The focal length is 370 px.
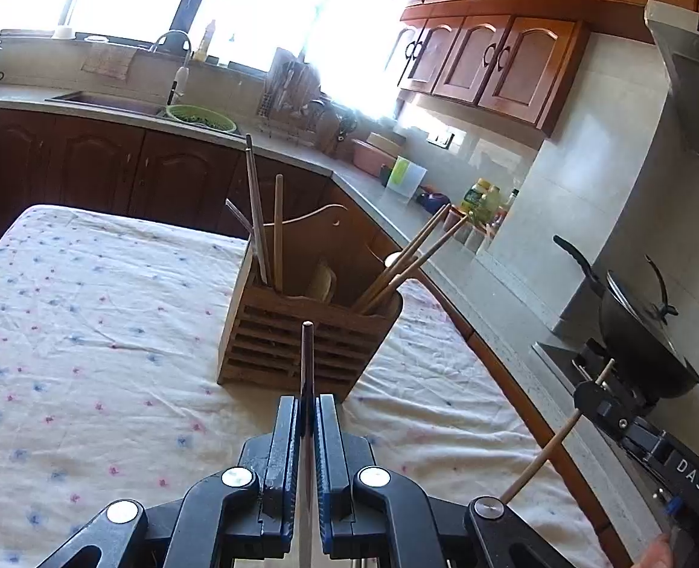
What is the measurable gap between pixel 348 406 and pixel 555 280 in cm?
73.9

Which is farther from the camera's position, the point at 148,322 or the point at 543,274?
the point at 543,274

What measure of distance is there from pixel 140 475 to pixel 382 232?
0.901 m

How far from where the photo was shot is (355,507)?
66 mm

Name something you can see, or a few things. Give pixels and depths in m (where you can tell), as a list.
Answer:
- sink (110,101)
- flowered tablecloth (66,349): 0.269 m
- slatted wooden utensil holder (277,325): 0.318 m
- metal chopstick (305,361): 0.138 m
- wok (632,325)

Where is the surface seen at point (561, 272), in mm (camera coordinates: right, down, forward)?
(555, -39, 859)

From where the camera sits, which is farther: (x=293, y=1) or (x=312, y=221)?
(x=293, y=1)

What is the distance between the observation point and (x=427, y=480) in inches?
13.41

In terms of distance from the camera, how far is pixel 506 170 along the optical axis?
4.397 feet

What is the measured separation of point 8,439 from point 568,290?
1.051m

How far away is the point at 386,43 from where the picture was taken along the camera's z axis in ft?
5.728

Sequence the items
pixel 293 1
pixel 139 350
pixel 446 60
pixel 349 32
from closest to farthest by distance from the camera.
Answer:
1. pixel 139 350
2. pixel 446 60
3. pixel 293 1
4. pixel 349 32

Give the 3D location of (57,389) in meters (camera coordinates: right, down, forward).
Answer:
(-0.240, 0.085, 0.230)

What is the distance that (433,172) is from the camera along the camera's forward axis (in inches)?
68.20

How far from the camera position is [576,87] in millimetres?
846

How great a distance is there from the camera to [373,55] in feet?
6.025

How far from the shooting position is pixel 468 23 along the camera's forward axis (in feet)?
3.917

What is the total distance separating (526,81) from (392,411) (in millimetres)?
1099
